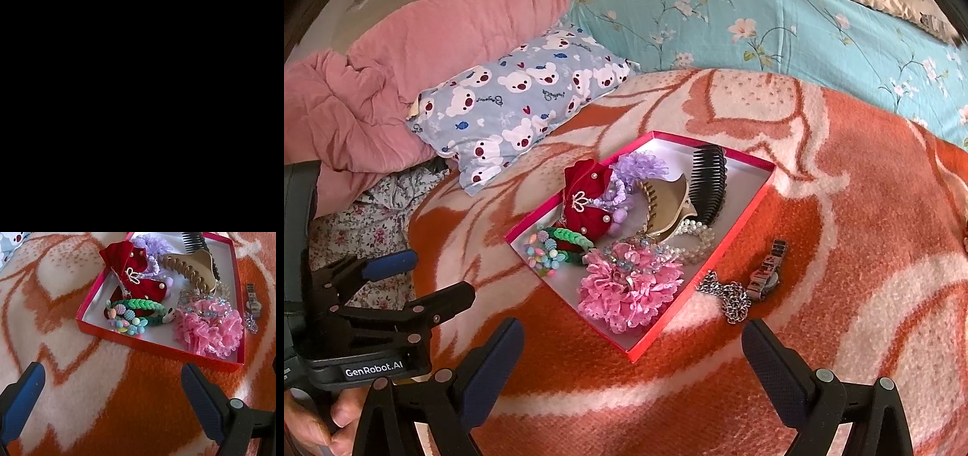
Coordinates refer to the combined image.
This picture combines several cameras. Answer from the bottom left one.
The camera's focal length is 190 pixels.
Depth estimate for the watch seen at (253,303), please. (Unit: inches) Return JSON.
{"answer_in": 10.9}

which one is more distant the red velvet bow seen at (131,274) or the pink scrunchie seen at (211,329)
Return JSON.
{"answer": "red velvet bow"}

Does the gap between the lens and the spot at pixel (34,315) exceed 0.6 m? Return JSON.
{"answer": false}

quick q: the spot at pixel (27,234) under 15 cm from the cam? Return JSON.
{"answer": false}

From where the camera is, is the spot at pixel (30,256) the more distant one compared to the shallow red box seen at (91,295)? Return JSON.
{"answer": true}

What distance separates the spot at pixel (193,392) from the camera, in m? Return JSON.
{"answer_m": 0.101}

